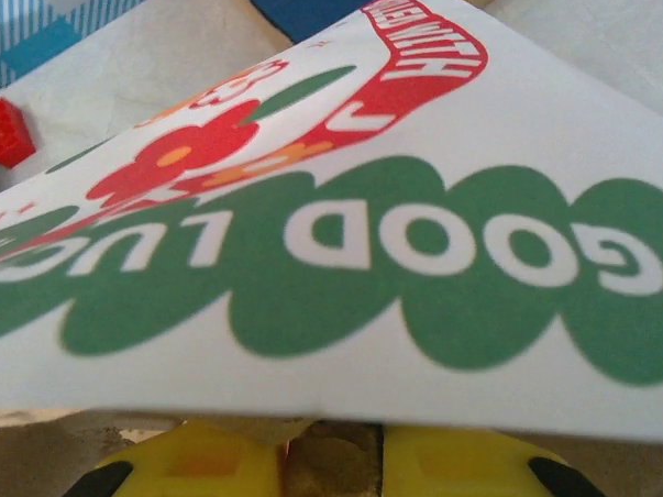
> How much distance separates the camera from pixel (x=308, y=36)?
31.0 centimetres.
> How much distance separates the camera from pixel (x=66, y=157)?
39.5 centimetres.
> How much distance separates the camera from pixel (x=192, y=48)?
40.5 centimetres.
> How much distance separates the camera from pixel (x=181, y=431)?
7.2 centimetres.
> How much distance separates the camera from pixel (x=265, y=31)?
36.5 centimetres.
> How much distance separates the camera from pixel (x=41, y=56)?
49.8 centimetres.
